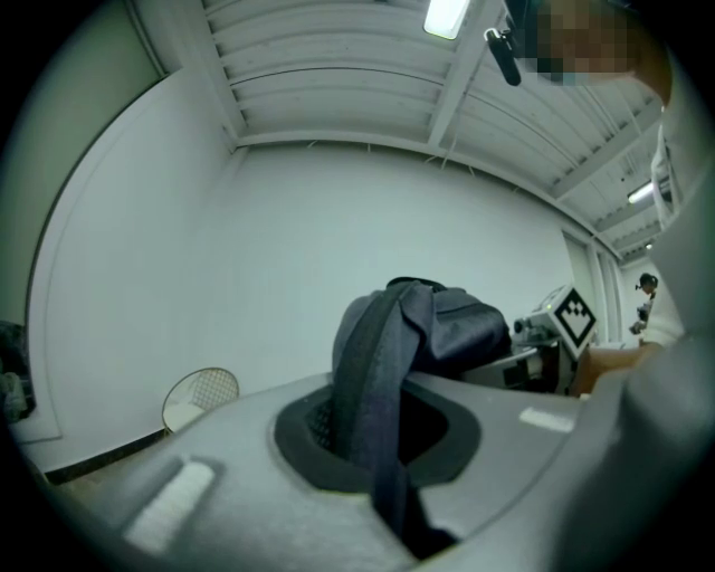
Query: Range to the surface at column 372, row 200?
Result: Looking through the camera, the surface at column 372, row 200 is about 134 cm away.
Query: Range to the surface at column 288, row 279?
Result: Looking through the camera, the surface at column 288, row 279 is about 113 cm away.
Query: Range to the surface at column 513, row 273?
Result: Looking through the camera, the surface at column 513, row 273 is about 130 cm away.
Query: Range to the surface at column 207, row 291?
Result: Looking through the camera, the surface at column 207, row 291 is about 104 cm away.
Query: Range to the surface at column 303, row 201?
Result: Looking through the camera, the surface at column 303, row 201 is about 129 cm away.
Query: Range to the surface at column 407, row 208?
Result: Looking through the camera, the surface at column 407, row 208 is about 135 cm away.
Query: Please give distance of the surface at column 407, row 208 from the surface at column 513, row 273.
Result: The surface at column 407, row 208 and the surface at column 513, row 273 are 120 cm apart.
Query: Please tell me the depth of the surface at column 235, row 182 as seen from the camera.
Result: The range from the camera to the surface at column 235, row 182 is 130 cm.
